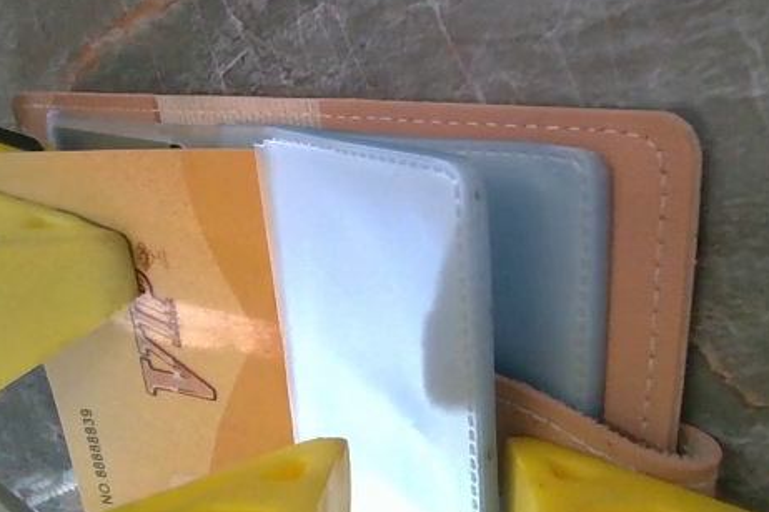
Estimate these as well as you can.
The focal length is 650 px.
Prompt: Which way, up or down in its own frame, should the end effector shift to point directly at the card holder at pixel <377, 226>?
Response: Shift up.

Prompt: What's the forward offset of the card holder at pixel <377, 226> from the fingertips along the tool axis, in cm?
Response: Close to 1 cm.

